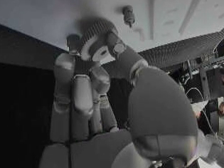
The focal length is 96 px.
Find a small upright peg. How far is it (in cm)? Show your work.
Position in the image: (127, 14)
Opposite edges: (126, 6), (131, 27)
Apparent span = sqrt((131 - 126)^2 + (27 - 6)^2) = 22 px
True span ≈ 2.2 cm
Distance = focal length * true span / apparent span = 96 * 2.2 / 22 = 9.6 cm
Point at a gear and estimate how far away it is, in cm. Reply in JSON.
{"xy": [97, 39], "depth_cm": 12.3}
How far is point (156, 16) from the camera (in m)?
0.123
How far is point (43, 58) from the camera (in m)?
0.176
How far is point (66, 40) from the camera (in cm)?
14.0
